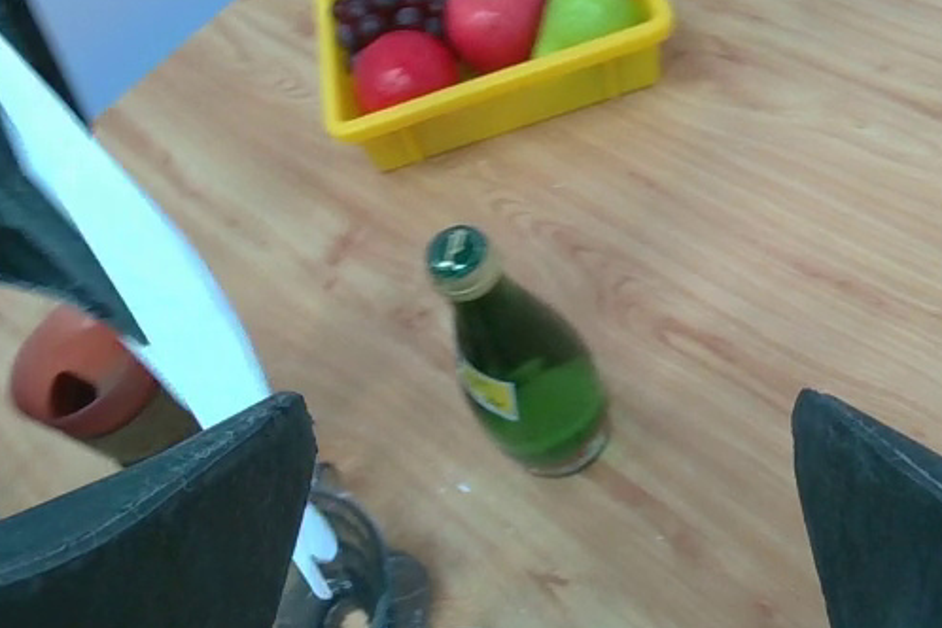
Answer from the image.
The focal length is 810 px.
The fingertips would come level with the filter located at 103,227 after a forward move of 4 cm.
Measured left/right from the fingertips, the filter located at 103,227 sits 9 cm to the left.
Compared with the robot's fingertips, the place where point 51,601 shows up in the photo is lower.
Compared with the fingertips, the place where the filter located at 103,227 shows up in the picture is higher.
